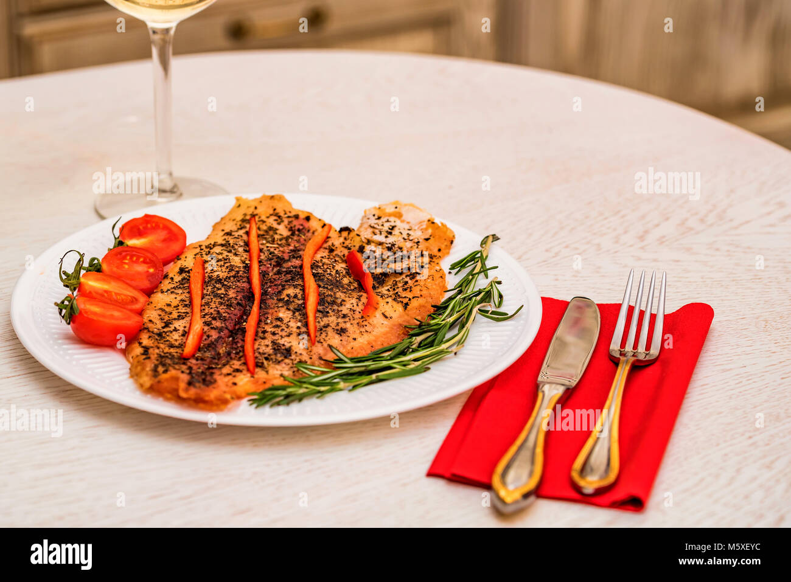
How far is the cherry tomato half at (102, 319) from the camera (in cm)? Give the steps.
Edges: (73, 316), (136, 335)
Physical size: about 3.1 cm
Apparent size = sqrt((136 - 73)^2 + (335 - 316)^2) = 66 px
Focal length: about 1570 px
Distance = focal length * physical size / apparent size = 1570 * 3.1 / 66 = 73.7 cm
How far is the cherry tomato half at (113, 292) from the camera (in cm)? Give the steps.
Edges: (80, 280), (147, 301)
Physical size: about 3.5 cm
Apparent size = sqrt((147 - 80)^2 + (301 - 280)^2) = 70 px
Distance = focal length * physical size / apparent size = 1570 * 3.5 / 70 = 78.5 cm
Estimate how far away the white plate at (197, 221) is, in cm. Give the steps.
Edges: (9, 320), (539, 300)
Physical size: about 25.4 cm
Apparent size = sqrt((539 - 9)^2 + (320 - 300)^2) = 530 px
Distance = focal length * physical size / apparent size = 1570 * 25.4 / 530 = 75.2 cm
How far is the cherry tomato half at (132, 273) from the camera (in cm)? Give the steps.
Edges: (107, 252), (161, 280)
Physical size: about 3.1 cm
Apparent size = sqrt((161 - 107)^2 + (280 - 252)^2) = 61 px
Distance = focal length * physical size / apparent size = 1570 * 3.1 / 61 = 79.8 cm
